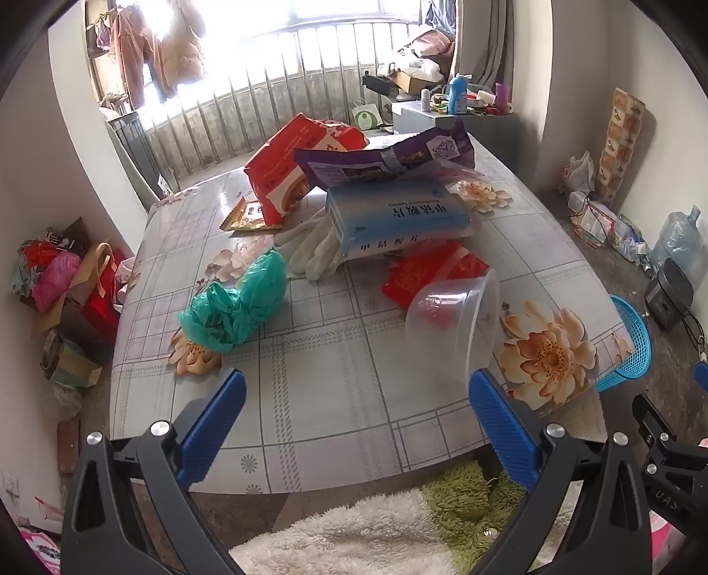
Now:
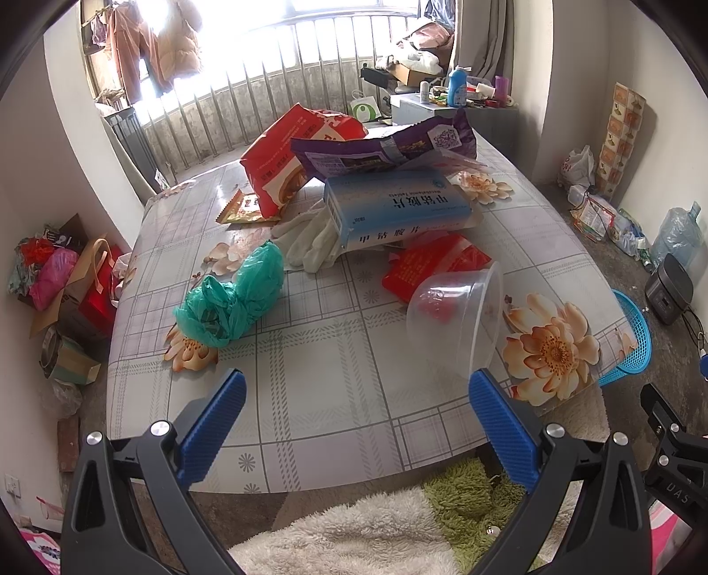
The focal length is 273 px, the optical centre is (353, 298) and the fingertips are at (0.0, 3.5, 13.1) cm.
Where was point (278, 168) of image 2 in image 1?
[281, 177]
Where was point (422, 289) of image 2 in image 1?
[421, 297]
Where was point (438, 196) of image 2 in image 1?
[437, 205]
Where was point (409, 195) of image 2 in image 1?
[408, 204]
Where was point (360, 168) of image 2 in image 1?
[361, 178]
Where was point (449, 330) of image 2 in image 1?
[447, 335]
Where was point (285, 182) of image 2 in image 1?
[288, 191]
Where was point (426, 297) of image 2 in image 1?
[424, 304]
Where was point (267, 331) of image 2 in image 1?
[270, 337]
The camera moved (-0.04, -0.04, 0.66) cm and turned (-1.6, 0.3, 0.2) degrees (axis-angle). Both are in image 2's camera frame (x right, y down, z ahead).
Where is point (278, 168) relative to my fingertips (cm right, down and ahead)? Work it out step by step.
Match in image 1: (281, 177)
Lens distortion: too large to triangulate
Depth ~ 29.1 cm
Right of the camera ~ -9.0 cm
Down from the camera ~ -15.6 cm
Offset = (right, down, depth) - fingertips = (-9.0, -15.6, 29.1) - (0.0, 3.5, 13.1) = (-9.0, -19.1, 16.0) cm
If I closed now, would that point be between the fingertips? no
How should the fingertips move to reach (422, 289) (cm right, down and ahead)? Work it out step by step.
Match in image 1: (421, 297)
Lens distortion: small
With the camera's turn undone = (421, 297) rotated by (1.6, -0.3, -0.2) degrees = (420, 289)
Disparity in x = 420 - 422 = -2 px, too small to triangulate
Depth ~ 17.7 cm
Right of the camera = (x - centre x) * depth / focal length = (422 - 353) * 17.7 / 273 = 4.5 cm
Down from the camera = (y - centre y) * depth / focal length = (289 - 298) * 17.7 / 273 = -0.6 cm
Offset = (right, down, depth) - fingertips = (4.5, -0.6, 17.7) - (0.0, 3.5, 13.1) = (4.5, -4.1, 4.6) cm
If I closed now, would that point be between the fingertips? no
